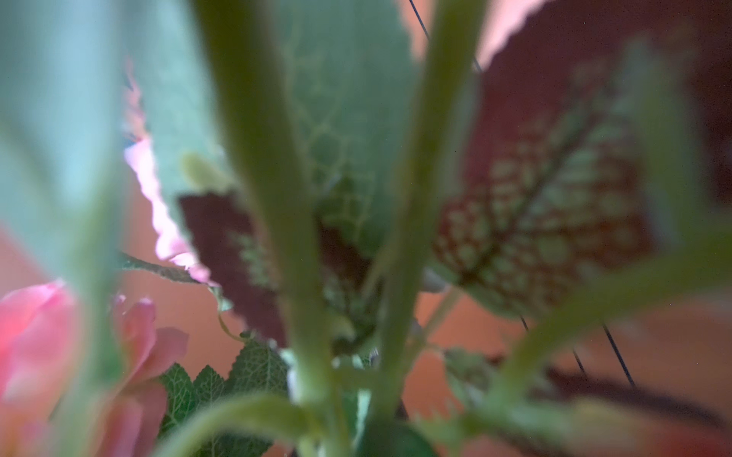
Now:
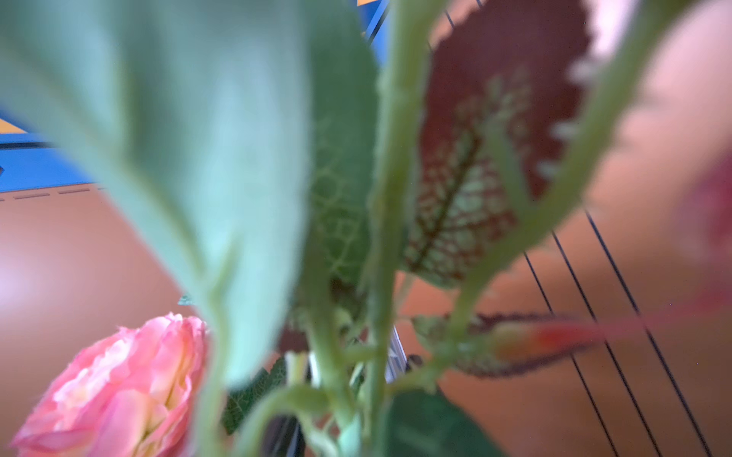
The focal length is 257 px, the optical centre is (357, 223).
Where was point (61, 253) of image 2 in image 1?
out of view
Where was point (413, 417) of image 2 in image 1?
moved
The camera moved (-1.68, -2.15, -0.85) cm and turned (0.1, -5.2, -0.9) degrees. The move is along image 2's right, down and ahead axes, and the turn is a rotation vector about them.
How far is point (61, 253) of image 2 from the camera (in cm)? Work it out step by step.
In image 1: out of view, so can't triangulate
Depth by eye ≈ 38.2 cm
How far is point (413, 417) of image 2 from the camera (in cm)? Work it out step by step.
In image 1: it moved, so can't triangulate
Depth by eye ≈ 6.2 cm
